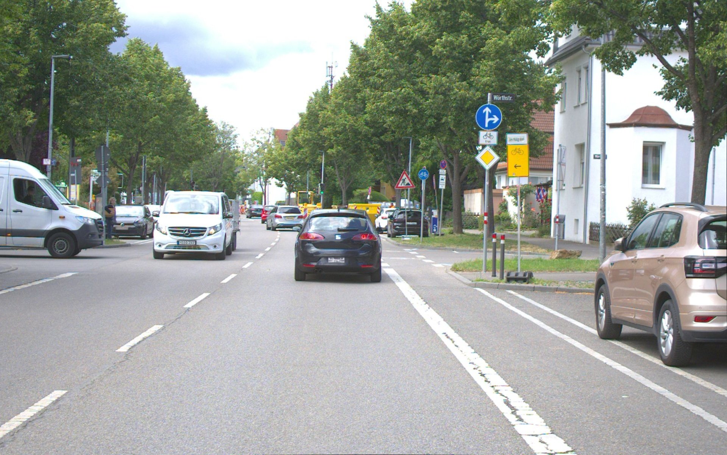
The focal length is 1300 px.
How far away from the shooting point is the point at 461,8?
48.7 m

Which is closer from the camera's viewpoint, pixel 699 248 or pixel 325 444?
pixel 325 444

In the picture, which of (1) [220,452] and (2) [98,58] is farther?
(2) [98,58]

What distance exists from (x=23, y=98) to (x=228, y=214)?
971 centimetres

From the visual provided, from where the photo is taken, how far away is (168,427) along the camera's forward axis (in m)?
8.79

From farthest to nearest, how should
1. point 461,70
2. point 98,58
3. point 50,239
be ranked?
1. point 461,70
2. point 98,58
3. point 50,239

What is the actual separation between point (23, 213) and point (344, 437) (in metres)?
27.1

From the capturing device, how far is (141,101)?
4300 centimetres

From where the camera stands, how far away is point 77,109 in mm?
44621

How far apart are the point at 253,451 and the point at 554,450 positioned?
1.89 metres

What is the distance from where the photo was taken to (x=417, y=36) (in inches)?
1898

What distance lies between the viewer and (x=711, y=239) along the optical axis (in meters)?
12.1

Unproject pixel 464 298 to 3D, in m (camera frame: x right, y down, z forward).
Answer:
(1.68, 1.23, 21.22)

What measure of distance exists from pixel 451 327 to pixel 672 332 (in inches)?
162

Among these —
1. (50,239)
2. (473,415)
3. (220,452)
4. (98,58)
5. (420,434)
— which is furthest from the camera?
(98,58)

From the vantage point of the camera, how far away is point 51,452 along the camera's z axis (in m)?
7.83

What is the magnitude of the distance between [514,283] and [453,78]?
2292 centimetres

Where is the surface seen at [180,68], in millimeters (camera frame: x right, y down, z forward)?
(-10009, -8501, 71766)

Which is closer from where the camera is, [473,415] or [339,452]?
[339,452]

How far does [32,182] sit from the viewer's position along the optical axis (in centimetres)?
3599

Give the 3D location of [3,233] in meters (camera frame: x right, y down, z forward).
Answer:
(-9.41, 0.27, 34.15)

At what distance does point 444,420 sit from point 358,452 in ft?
4.79

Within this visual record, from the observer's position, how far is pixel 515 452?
26.6 ft
